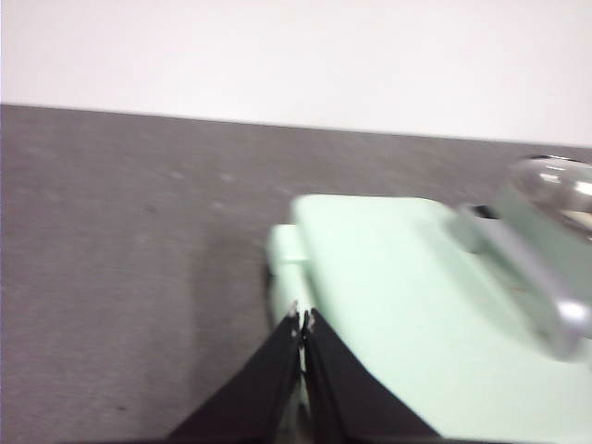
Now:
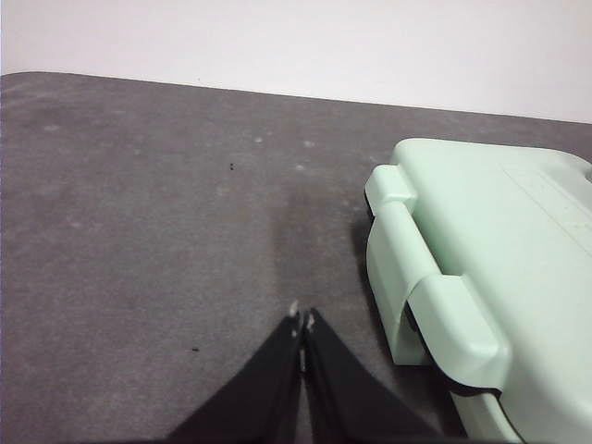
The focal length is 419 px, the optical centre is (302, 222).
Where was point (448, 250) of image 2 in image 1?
[329, 312]
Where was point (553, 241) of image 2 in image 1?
[407, 300]
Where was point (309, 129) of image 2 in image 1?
[227, 160]
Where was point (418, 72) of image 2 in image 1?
[328, 99]
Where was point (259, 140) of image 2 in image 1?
[178, 176]
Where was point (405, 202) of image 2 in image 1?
[300, 263]
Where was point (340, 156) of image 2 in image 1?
[256, 190]
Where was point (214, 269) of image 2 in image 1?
[137, 325]
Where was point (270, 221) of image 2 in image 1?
[189, 268]
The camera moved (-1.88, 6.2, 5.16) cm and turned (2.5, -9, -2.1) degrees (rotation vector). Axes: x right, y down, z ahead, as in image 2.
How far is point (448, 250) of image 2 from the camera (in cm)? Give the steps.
In image 1: (329, 312)
Lens distortion: small
Without the rotation = (329, 312) rotated by (-2.5, 9, 2.1) degrees = (393, 336)
Disparity in y = 336 − 250 = 86 px
Pixels from centre = 336 − 222 = 114 px
Depth = (focal length × move down − pixels from centre × move ahead) ÷ disparity = (419 × 6.2 − 114 × 5.16) ÷ 86 = (2597.8 − 588.24) ÷ 86 = 2009.56 ÷ 86 = 23.4 cm
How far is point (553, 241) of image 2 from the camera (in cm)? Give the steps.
In image 1: (407, 300)
Lens distortion: small
Without the rotation = (407, 300) rotated by (-2.5, 9, 2.1) degrees = (478, 329)
Disparity in y = 329 − 241 = 88 px
Pixels from centre = 329 − 222 = 107 px
Depth = (focal length × move down − pixels from centre × move ahead) ÷ disparity = (419 × 6.2 − 107 × 5.16) ÷ 88 = (2597.8 − 552.12) ÷ 88 = 2045.68 ÷ 88 = 23.2 cm
